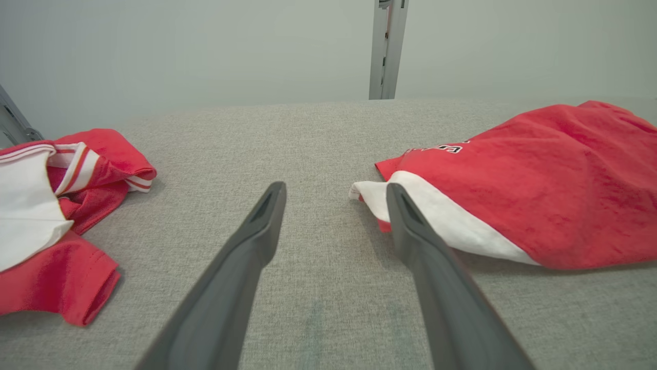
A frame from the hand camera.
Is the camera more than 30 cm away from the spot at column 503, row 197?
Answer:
no
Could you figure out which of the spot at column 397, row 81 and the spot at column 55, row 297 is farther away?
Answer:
the spot at column 397, row 81
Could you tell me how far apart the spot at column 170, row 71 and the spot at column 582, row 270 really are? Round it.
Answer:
approx. 79 cm
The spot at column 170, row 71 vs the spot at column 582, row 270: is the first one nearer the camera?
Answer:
no
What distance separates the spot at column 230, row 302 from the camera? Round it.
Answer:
approx. 6 cm
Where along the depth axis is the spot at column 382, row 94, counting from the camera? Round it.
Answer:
approx. 69 cm
